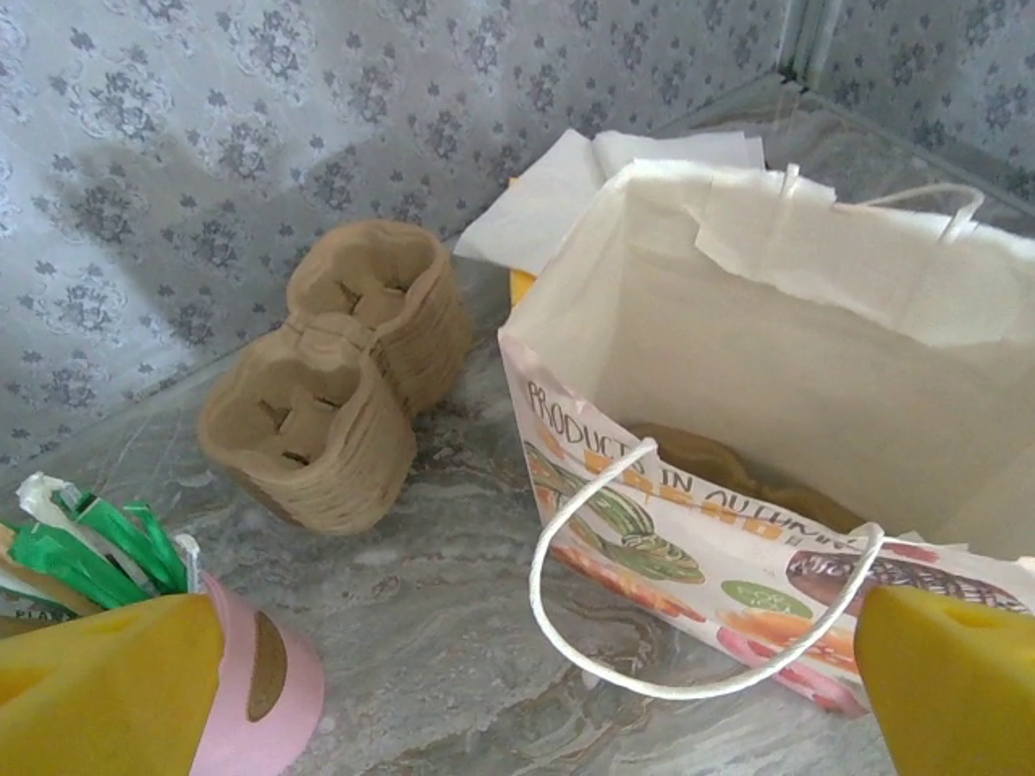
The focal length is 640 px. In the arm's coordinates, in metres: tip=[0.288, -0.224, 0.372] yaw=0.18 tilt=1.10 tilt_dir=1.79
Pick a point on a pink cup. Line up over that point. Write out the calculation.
Pink cup: pixel (243, 742)
Going straight down, the gripper lands: below the picture
Gap right in the picture ~ -0.186 m
Gap up in the picture ~ 0.026 m
Picture right, in the arm's axes = (cos(yaw), sin(yaw)) = (cos(0.18), sin(0.18)) = (0.984, 0.179)
Picture up, in the arm's axes = (-sin(yaw), cos(yaw)) = (-0.179, 0.984)
Move = gap right * picture right + gap up * picture up = -0.186 * (0.984, 0.179) + 0.026 * (-0.179, 0.984) = (-0.188, -0.008) m
Target = tip + move = (0.288, -0.224) + (-0.188, -0.008) = (0.100, -0.232) m
Length of the move = sqrt((-0.188)**2 + (-0.008)**2) = 0.188 m
Lined up already (within 0.02 m)? 0.188 >= 0.02, so no
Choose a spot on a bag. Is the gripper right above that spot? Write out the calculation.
Bag: pixel (846, 343)
Going straight down, the gripper lands: below the picture
Gap right in the picture ~ 0.139 m
Gap up in the picture ~ 0.175 m
Picture right, in the arm's axes = (cos(yaw), sin(yaw)) = (cos(0.18), sin(0.18)) = (0.984, 0.179)
Picture up, in the arm's axes = (-sin(yaw), cos(yaw)) = (-0.179, 0.984)
Move = gap right * picture right + gap up * picture up = 0.139 * (0.984, 0.179) + 0.175 * (-0.179, 0.984) = (0.105, 0.197) m
Target = tip + move = (0.288, -0.224) + (0.105, 0.197) = (0.393, -0.027) m
Length of the move = sqrt(0.105**2 + 0.197**2) = 0.223 m
Lined up (within 0.02 m)? 0.223 >= 0.02, so no
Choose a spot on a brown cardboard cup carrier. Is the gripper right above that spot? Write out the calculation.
Brown cardboard cup carrier: pixel (311, 411)
Going straight down, the gripper lands: below the picture
Gap right in the picture ~ -0.178 m
Gap up in the picture ~ 0.227 m
Picture right, in the arm's axes = (cos(yaw), sin(yaw)) = (cos(0.18), sin(0.18)) = (0.984, 0.179)
Picture up, in the arm's axes = (-sin(yaw), cos(yaw)) = (-0.179, 0.984)
Move = gap right * picture right + gap up * picture up = -0.178 * (0.984, 0.179) + 0.227 * (-0.179, 0.984) = (-0.216, 0.192) m
Target = tip + move = (0.288, -0.224) + (-0.216, 0.192) = (0.072, -0.032) m
Length of the move = sqrt((-0.216)**2 + 0.192**2) = 0.289 m
Lined up (within 0.02 m)? 0.289 >= 0.02, so no
